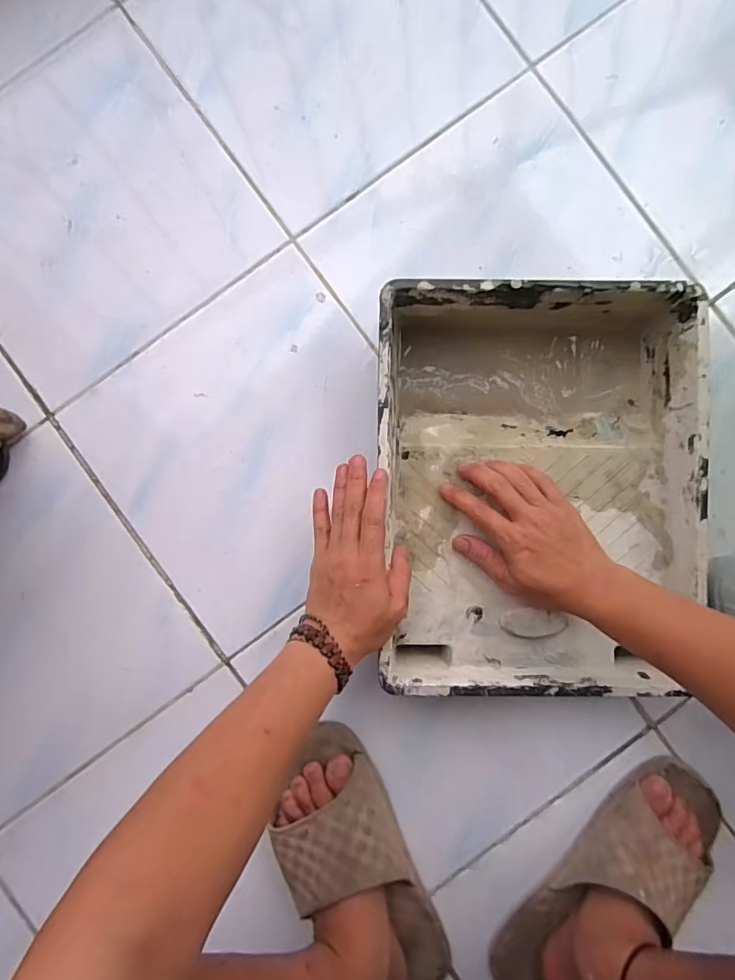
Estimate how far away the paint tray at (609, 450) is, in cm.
46.9
